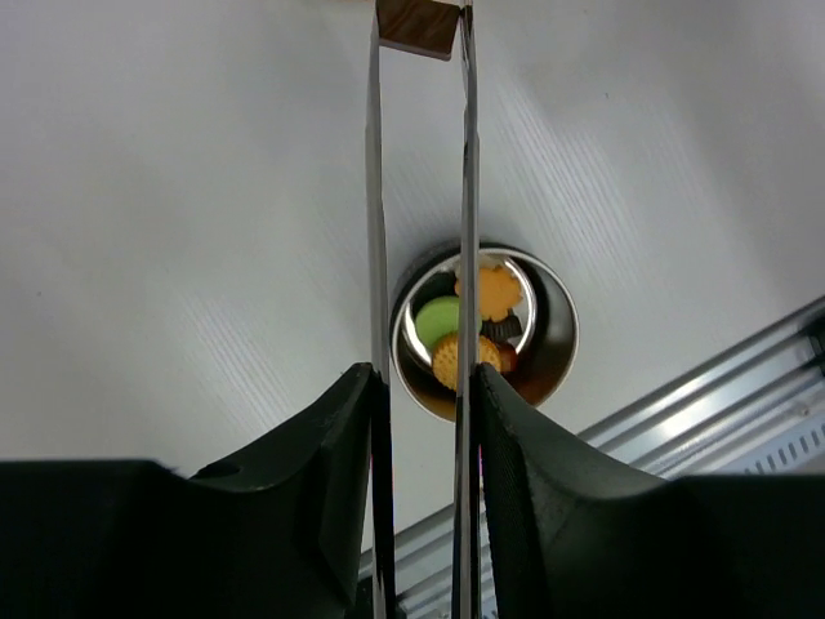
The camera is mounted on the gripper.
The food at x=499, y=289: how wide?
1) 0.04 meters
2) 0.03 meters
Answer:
2
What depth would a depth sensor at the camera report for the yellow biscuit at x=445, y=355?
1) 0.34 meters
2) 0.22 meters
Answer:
1
